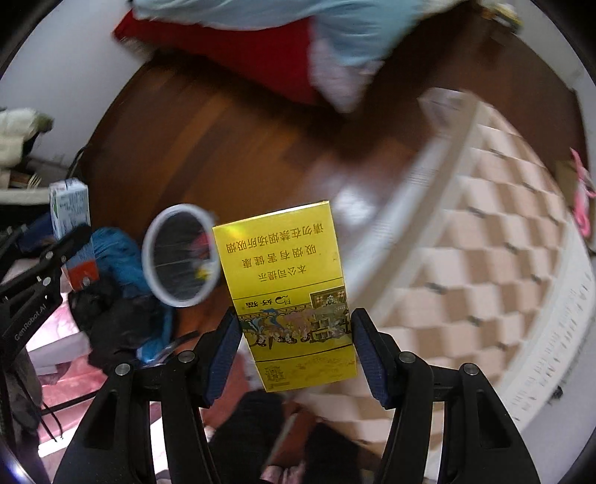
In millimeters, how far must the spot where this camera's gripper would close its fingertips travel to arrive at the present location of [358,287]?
162

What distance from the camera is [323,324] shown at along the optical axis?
0.359 feet

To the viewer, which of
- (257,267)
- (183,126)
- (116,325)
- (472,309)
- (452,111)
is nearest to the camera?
(257,267)

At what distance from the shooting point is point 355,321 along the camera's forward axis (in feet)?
0.351

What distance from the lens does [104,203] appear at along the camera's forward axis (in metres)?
0.947

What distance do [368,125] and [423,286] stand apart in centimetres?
67.7

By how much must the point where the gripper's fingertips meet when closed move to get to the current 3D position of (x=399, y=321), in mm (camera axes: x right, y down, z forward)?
(129, 51, 134)

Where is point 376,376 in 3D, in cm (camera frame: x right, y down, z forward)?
(3.0, 4.6, 7.4)

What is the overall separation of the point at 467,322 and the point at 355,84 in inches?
21.23

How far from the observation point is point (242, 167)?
2.583 feet

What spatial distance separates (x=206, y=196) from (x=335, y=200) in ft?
1.567

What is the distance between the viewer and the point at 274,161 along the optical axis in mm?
765

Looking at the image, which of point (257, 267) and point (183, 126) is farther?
point (183, 126)

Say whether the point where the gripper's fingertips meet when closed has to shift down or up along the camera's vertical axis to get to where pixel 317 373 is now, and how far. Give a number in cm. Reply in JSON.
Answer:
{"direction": "down", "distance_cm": 3.0}

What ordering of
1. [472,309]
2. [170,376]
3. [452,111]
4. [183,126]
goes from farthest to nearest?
[183,126]
[452,111]
[472,309]
[170,376]

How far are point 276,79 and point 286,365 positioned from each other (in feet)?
2.576

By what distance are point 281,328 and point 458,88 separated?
1.179m

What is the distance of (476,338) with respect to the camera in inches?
9.42

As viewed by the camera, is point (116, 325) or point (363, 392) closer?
point (363, 392)

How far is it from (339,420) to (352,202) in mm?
614

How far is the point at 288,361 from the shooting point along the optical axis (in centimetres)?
11.2

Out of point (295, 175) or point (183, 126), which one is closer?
point (295, 175)

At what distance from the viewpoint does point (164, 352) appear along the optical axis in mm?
650

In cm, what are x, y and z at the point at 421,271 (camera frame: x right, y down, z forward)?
(15.8, 2.4, 26.0)

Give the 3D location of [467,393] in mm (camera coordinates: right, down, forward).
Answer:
(56, 46, 49)

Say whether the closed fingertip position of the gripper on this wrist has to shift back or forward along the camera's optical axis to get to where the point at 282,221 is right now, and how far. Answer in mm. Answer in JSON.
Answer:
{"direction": "back", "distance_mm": 28}

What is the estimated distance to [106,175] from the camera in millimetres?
959
